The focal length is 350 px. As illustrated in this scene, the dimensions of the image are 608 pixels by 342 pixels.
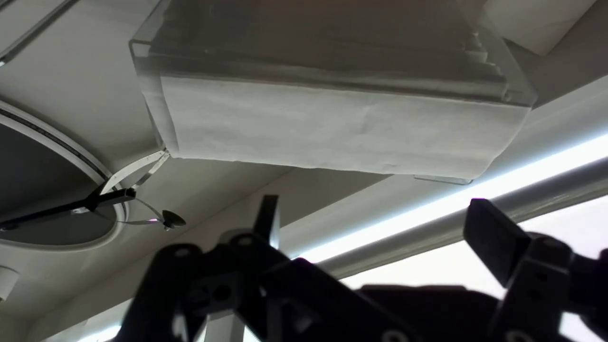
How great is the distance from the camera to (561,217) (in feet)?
1.21

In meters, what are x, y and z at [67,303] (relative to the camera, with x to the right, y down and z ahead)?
(-0.732, 0.401, 1.071)

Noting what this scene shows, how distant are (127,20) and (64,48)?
0.09 m

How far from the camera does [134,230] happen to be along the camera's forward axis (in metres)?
0.74

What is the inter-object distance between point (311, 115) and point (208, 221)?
1.677 ft

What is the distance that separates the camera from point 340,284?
0.291 feet

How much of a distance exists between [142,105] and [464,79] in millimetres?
410

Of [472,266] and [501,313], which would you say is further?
[472,266]

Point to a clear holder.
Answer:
(154, 100)

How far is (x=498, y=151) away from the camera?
0.25m

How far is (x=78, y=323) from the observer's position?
0.94 meters

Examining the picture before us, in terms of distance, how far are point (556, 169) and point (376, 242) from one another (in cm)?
23.5

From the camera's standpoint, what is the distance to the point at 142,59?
0.21 meters

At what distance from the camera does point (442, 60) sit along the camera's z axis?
0.24m

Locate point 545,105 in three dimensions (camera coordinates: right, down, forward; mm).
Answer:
(224, -63, 328)

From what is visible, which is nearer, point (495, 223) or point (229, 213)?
point (495, 223)

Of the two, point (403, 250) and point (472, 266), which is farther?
point (403, 250)

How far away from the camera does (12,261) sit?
0.87 m
